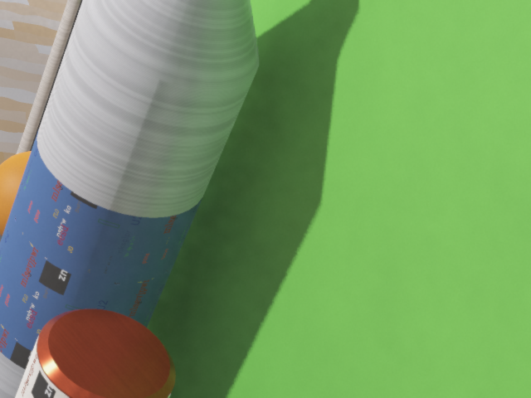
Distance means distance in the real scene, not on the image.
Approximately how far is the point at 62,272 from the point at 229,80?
0.133 metres

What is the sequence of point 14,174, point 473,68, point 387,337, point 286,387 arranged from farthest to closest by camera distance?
1. point 14,174
2. point 286,387
3. point 387,337
4. point 473,68

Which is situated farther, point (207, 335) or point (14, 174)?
point (14, 174)

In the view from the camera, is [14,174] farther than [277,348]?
Yes

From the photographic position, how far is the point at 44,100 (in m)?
2.007

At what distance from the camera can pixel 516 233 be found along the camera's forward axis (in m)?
0.604

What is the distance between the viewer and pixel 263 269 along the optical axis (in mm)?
761

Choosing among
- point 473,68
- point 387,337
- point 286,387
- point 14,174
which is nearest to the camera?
point 473,68

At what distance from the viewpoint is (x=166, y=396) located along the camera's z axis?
2.269 feet

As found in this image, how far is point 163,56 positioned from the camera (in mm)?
679

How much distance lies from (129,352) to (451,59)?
0.660 feet

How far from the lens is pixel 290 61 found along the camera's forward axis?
2.424ft

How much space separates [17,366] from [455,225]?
26.8cm

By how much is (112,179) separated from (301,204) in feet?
0.301

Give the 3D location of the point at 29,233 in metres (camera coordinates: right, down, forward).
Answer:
(-0.116, 0.017, 0.751)

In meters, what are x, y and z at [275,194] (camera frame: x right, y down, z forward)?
(0.005, -0.002, 0.751)

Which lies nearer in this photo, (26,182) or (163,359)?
(163,359)

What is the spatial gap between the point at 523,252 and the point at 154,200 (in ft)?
0.651

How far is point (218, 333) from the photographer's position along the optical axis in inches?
31.42

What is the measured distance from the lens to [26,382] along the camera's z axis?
2.277 feet

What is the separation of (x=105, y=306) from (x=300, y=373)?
0.344 ft

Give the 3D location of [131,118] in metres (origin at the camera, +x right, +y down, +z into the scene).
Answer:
(-0.061, -0.037, 0.693)

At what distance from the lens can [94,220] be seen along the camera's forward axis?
0.728 meters
